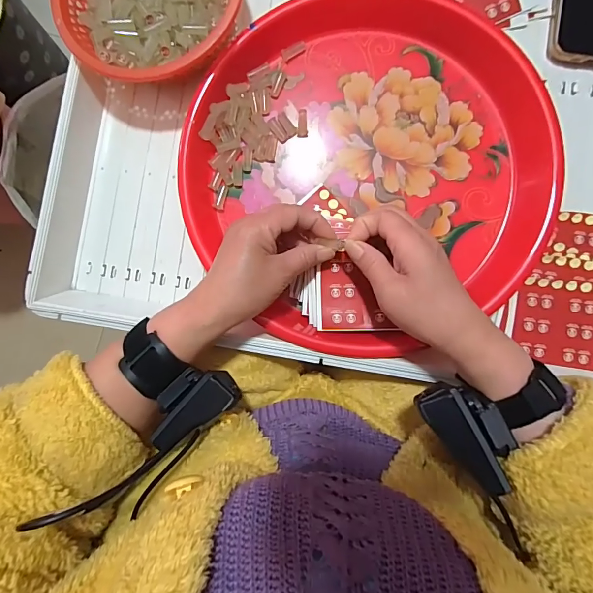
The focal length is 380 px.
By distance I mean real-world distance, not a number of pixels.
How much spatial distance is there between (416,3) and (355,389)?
382mm

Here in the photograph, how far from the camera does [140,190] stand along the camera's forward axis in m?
0.385

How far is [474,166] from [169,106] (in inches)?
12.35

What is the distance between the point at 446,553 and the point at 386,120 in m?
0.338

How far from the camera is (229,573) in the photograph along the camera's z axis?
0.195 meters

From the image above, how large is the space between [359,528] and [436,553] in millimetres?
40

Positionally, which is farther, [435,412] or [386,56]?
[386,56]

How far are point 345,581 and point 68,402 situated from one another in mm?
195

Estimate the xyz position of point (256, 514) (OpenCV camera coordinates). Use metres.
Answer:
(-0.023, 0.112, 0.218)

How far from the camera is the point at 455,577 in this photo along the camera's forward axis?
0.214 meters

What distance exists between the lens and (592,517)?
0.826 feet

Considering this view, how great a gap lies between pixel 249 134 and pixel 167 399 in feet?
0.824

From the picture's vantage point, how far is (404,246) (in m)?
0.283

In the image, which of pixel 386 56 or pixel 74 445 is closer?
pixel 74 445

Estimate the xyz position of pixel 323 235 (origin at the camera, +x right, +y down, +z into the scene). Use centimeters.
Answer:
(2.1, -5.5, 32.4)

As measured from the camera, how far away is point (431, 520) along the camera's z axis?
0.243 metres

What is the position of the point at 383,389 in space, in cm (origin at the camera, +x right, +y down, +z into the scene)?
(8.2, 8.4, 39.3)

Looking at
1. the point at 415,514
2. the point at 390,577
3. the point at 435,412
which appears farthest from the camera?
the point at 435,412

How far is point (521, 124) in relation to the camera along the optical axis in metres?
0.346

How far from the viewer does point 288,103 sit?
0.366 meters

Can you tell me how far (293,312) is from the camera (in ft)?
1.234

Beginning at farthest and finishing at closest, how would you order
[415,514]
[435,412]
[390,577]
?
[435,412]
[415,514]
[390,577]
